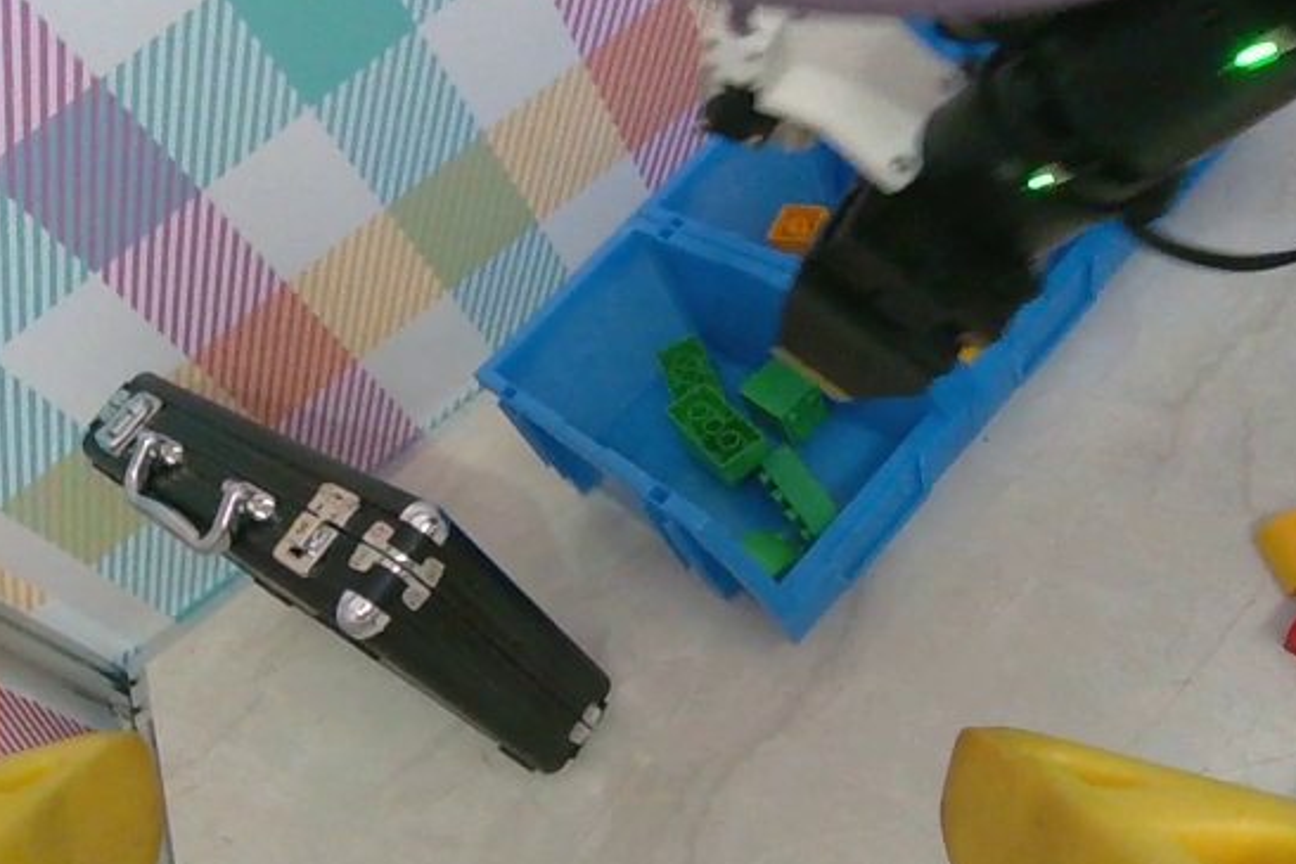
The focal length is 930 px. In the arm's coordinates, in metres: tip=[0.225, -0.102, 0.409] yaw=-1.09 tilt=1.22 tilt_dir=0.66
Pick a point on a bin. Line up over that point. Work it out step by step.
Bin: pixel (842, 569)
Spot straight below the gripper: below the image
Offset right in the image ~ 0.003 m
Offset up in the image ~ 0.232 m
Image right, in the arm's axes = (cos(yaw), sin(yaw)) = (cos(-1.09), sin(-1.09)) = (0.462, -0.887)
Image up, in the arm's axes = (-sin(yaw), cos(yaw)) = (0.887, 0.462)
Move = offset right * image right + offset up * image up = 0.003 * (0.462, -0.887) + 0.232 * (0.887, 0.462) = (0.207, 0.105) m
Goal = tip + move = (0.225, -0.102) + (0.207, 0.105) = (0.432, 0.003) m
Length of the move = sqrt(0.207**2 + 0.105**2) = 0.232 m
Lined up to begin with (within 0.02 m)? 0.232 >= 0.02, so no
